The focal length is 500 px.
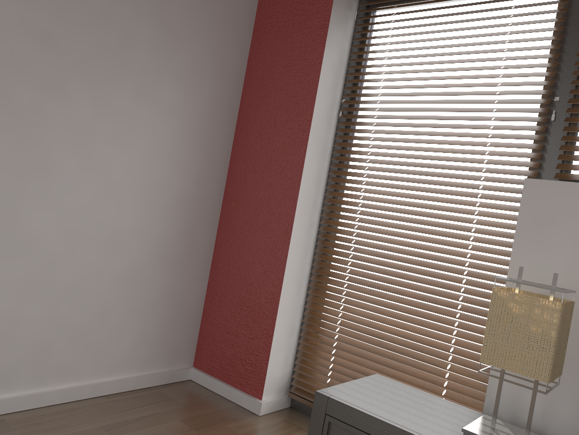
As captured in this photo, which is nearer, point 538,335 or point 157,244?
point 538,335

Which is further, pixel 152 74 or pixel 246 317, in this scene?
pixel 246 317

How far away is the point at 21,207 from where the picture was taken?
6.18 ft

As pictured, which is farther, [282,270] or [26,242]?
[282,270]

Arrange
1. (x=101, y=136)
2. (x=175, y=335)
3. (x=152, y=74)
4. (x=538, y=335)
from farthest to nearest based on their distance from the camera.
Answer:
(x=175, y=335) > (x=152, y=74) > (x=101, y=136) > (x=538, y=335)

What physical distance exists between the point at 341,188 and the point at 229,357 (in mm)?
1011

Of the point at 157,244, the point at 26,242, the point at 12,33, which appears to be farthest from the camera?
the point at 157,244

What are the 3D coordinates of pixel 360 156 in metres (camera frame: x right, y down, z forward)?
(0.35, -0.30, 2.46)

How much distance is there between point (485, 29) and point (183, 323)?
6.50 ft

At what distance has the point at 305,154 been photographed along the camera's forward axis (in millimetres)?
2365

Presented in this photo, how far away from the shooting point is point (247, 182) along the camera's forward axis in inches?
101

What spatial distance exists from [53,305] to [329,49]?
166cm

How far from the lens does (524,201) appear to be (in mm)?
1651

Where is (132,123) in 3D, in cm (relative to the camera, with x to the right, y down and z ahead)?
(-69, -41, 219)

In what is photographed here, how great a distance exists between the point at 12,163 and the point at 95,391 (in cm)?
104

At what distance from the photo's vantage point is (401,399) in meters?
1.62

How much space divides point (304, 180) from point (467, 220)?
0.76 meters

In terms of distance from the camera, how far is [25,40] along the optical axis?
181cm

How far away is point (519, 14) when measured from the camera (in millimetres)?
2009

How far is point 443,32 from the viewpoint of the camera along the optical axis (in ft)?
7.15

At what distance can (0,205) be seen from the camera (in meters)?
1.83

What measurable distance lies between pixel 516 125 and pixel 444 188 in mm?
379

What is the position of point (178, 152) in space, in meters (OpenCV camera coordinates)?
(-0.53, -0.31, 2.41)
